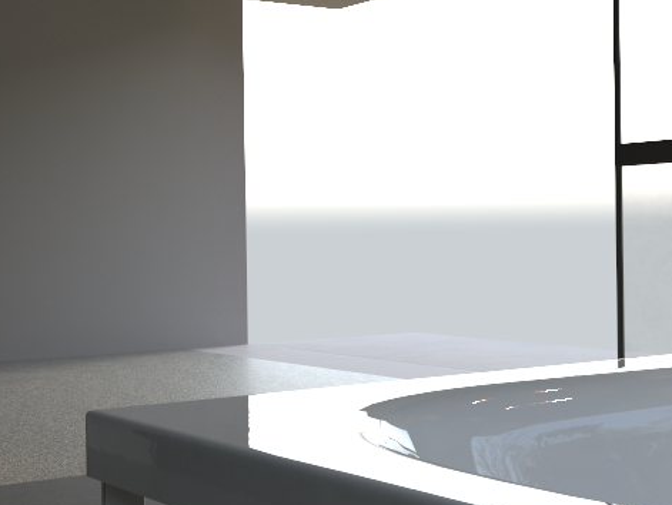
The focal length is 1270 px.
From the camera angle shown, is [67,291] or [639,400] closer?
[639,400]

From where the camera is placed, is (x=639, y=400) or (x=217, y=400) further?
(x=639, y=400)

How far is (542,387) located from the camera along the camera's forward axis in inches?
73.2

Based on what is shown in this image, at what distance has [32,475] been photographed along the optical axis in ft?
12.6

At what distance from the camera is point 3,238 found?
7.49m

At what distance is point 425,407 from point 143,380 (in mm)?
4873

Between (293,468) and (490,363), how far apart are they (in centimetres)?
593

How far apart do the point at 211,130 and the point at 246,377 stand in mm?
2354

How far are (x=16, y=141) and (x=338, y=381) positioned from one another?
2.66 metres

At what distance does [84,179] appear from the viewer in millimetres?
7794

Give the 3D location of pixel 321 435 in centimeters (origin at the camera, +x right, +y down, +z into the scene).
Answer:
(-2, 20, 137)

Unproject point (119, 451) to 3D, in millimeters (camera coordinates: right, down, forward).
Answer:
(-261, 239, 1516)

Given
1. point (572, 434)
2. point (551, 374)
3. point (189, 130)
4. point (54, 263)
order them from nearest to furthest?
1. point (572, 434)
2. point (551, 374)
3. point (54, 263)
4. point (189, 130)

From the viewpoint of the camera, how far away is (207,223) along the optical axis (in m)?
8.30

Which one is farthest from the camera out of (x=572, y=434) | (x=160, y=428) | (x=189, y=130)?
(x=189, y=130)

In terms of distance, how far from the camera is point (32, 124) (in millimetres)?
7591

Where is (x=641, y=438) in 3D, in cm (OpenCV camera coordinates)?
(45, 28, 190)

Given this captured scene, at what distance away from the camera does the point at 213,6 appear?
8.32m

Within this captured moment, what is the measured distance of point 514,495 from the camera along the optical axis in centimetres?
105

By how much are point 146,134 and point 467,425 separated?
656 centimetres

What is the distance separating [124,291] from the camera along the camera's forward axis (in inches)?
313

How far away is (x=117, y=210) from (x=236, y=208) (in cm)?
86
